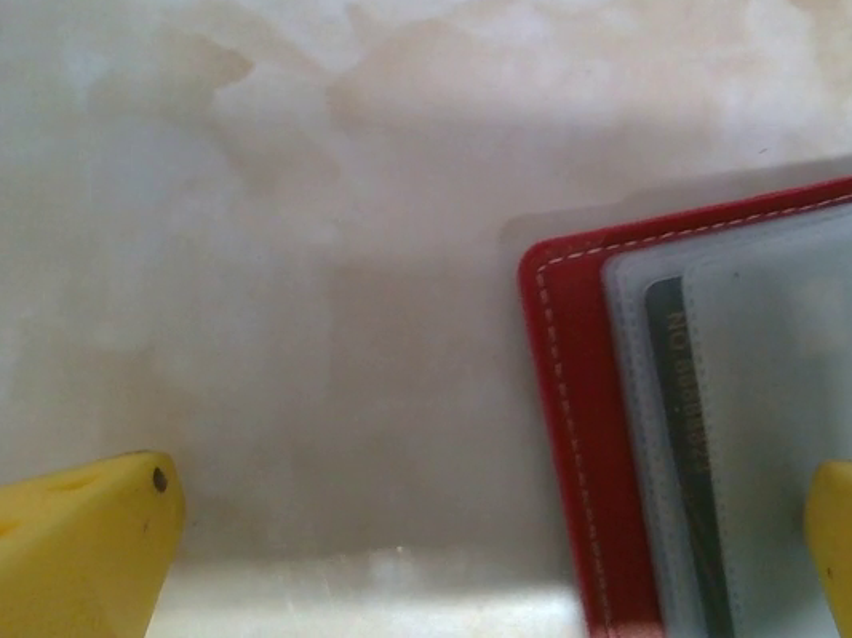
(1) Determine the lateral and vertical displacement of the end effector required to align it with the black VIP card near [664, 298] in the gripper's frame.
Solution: Aligning the claw with the black VIP card near [664, 298] in the gripper's own frame takes 2.6 cm to the right and 2.5 cm up.
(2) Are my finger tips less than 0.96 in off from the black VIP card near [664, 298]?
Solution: no
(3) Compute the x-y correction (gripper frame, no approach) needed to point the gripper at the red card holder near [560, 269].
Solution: The in-plane displacement from the gripper axis to the red card holder near [560, 269] amounts to 1.0 cm to the right and 2.7 cm up.
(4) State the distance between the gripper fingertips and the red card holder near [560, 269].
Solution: Around 3.5 cm to the red card holder near [560, 269].
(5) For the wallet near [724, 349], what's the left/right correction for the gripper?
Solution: I'd say 3.5 cm to the right.
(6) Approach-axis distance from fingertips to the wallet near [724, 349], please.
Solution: Still 1.1 cm.
